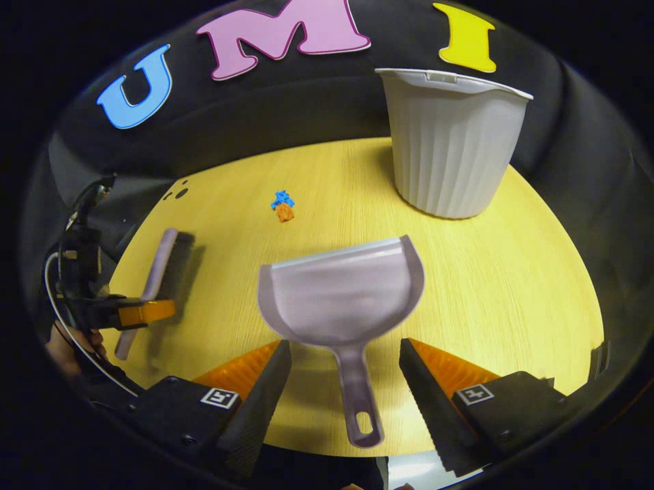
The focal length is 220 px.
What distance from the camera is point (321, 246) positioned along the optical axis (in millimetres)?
328

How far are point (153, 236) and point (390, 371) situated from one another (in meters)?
0.680

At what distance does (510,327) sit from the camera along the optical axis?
0.179 meters

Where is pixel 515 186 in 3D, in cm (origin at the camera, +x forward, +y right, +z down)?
(32.5, 40.7, -15.2)

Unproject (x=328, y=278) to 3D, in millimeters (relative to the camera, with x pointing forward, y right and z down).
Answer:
(280, 2, 49)

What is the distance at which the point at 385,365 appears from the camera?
19.8 cm

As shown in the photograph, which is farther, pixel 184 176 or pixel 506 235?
pixel 184 176

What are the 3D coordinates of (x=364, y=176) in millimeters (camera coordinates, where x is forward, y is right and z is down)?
(428, 76, -162)

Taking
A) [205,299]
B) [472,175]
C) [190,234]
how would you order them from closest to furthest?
1. [472,175]
2. [205,299]
3. [190,234]

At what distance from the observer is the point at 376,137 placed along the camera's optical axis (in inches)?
21.46

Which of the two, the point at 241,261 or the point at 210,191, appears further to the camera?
the point at 210,191

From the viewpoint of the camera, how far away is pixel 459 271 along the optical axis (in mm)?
250

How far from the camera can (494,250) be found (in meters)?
0.254

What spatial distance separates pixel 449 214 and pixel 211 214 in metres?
0.491

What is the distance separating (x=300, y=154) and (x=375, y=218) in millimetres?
358

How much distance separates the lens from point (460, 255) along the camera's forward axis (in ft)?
0.868

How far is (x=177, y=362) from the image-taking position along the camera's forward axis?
236 mm

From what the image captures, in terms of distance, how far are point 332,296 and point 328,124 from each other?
51.1 centimetres

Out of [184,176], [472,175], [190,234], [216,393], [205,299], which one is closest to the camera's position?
[216,393]

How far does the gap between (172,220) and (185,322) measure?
0.380 metres

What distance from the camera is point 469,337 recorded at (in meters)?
0.192

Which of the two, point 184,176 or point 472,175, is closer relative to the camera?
point 472,175

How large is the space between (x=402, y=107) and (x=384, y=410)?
0.400 metres
